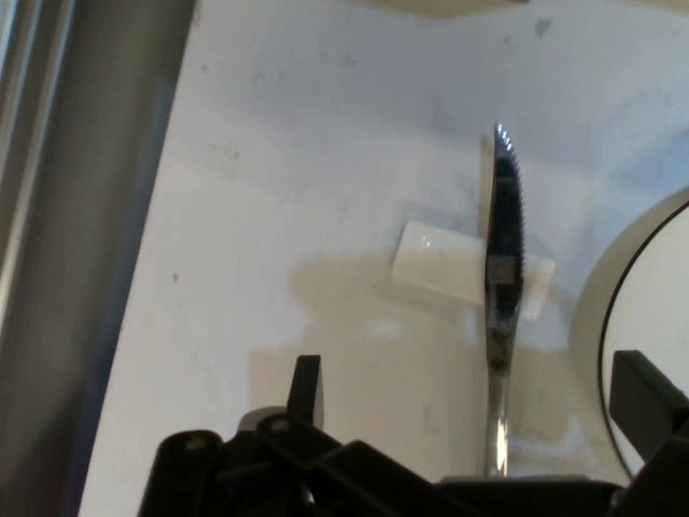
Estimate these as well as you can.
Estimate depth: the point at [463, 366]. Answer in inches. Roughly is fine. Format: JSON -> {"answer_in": 13}
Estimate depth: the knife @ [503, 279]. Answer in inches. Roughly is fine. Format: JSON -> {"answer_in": 12}
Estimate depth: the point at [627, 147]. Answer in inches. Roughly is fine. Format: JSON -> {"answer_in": 12}
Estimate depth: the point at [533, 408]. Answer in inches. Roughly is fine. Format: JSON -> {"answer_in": 13}
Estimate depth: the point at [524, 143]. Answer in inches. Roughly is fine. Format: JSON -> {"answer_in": 13}
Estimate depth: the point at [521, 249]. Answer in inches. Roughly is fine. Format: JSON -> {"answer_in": 12}
